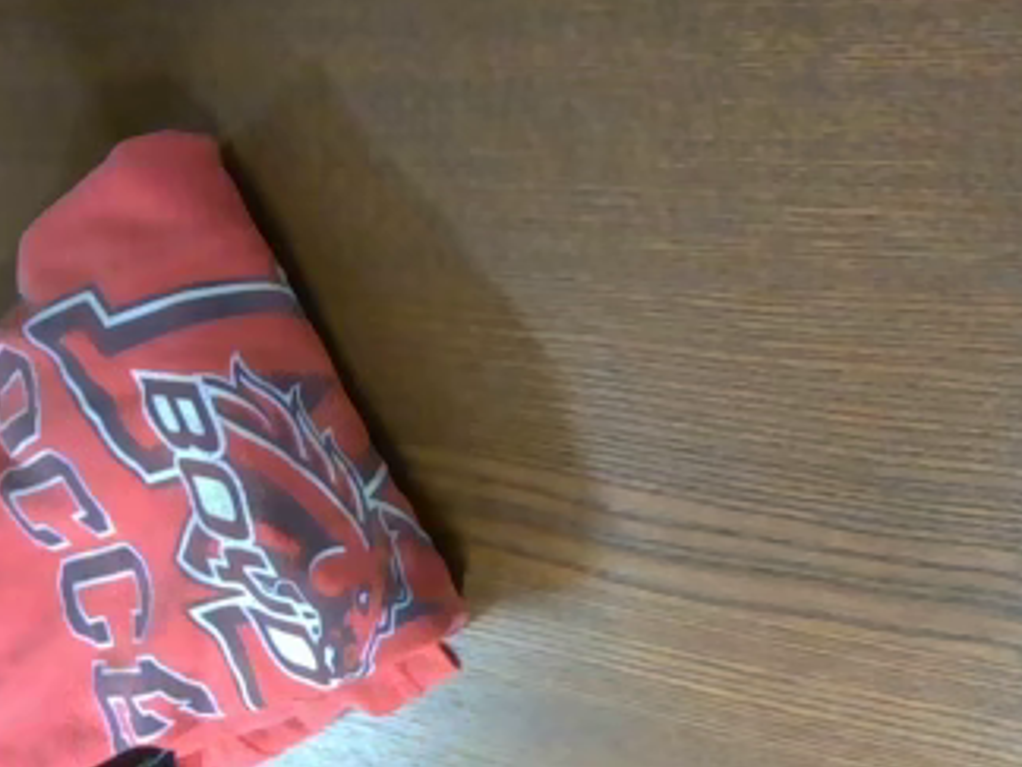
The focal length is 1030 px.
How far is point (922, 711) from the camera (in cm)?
26.1
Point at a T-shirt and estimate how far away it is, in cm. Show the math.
Position in the image: (171, 572)
Endpoints: (15, 310), (260, 759)
Span in the image = √((260 − 15)² + (759 − 310)²) = 511 px
Real span ≈ 15.0 cm
Distance from the camera = focal length × real span / span in the image = 1030 × 15.0 / 511 = 30.2 cm
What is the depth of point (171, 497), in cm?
27.9
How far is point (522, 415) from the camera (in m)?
0.288
